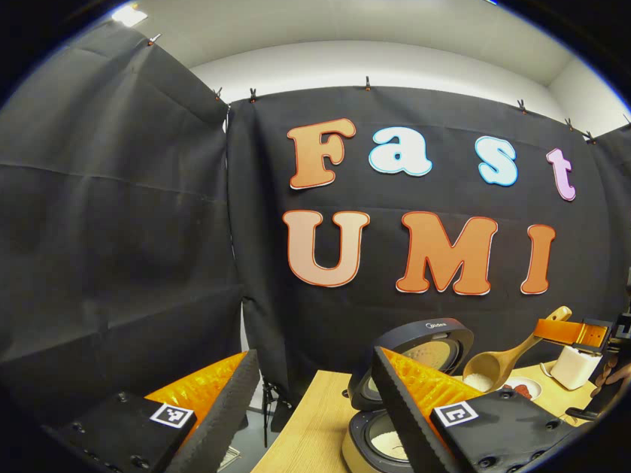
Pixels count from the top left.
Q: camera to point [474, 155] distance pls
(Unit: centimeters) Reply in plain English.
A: 73.7 cm.
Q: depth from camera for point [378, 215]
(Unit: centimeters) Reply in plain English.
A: Estimated at 82.0 cm.
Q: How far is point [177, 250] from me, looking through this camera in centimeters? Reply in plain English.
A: Estimated at 65.6 cm.
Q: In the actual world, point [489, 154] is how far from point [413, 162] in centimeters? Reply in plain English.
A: Around 34.1 cm, point to point.
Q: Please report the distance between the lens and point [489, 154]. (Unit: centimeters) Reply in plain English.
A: 71.7 cm from the camera.
